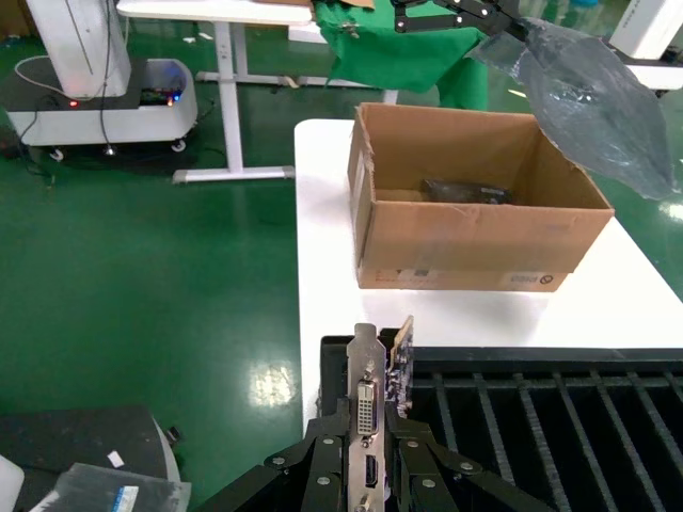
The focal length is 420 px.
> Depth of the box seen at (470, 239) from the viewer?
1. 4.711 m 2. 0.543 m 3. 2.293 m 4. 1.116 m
2
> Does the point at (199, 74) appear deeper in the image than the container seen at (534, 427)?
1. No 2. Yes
2
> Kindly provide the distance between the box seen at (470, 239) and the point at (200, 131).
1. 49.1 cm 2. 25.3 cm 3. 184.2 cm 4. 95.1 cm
3
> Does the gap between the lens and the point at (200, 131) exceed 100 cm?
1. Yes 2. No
1
